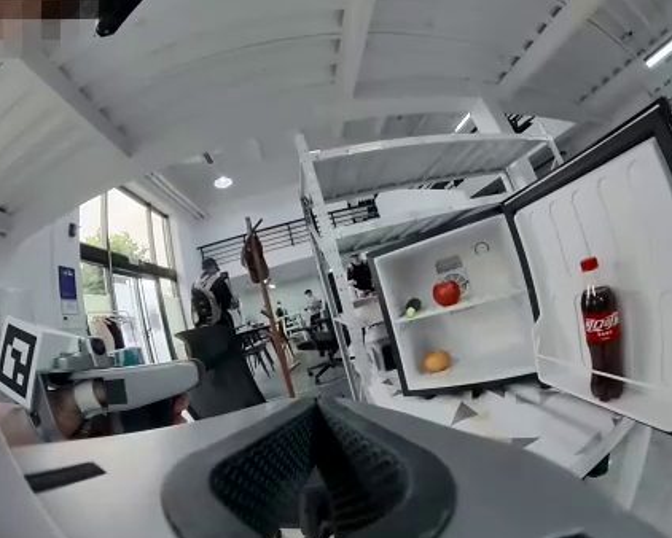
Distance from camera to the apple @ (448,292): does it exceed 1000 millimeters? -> No
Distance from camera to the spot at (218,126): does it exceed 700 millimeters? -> Yes
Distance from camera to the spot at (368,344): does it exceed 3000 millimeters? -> No
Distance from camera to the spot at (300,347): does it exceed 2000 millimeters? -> Yes
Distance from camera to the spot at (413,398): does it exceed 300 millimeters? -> Yes
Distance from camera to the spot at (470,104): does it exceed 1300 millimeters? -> Yes
